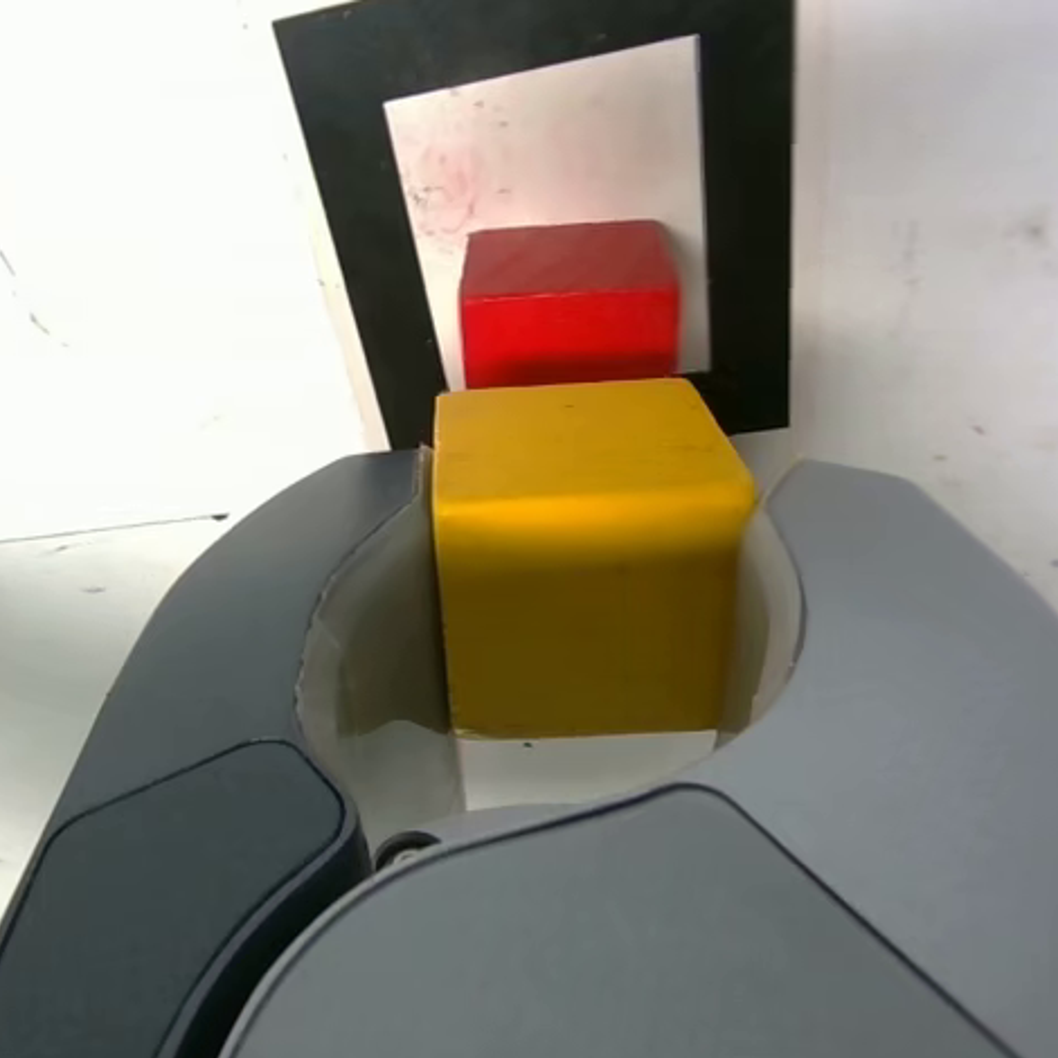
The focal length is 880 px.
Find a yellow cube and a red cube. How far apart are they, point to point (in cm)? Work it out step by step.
Yellow cube: pixel (590, 500), depth ≈ 10.4 cm
Red cube: pixel (561, 302), depth ≈ 15.7 cm
Gap across the image ≈ 3.8 cm
Depth gap = 15.7 − 10.4 = 5.3 cm
Straight-line distance = √(gap across the image² + depth gap²) = √(3.8² + 5.3²) = 6.5 cm
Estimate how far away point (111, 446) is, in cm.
23.2
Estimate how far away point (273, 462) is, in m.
0.231
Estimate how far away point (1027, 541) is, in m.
0.223
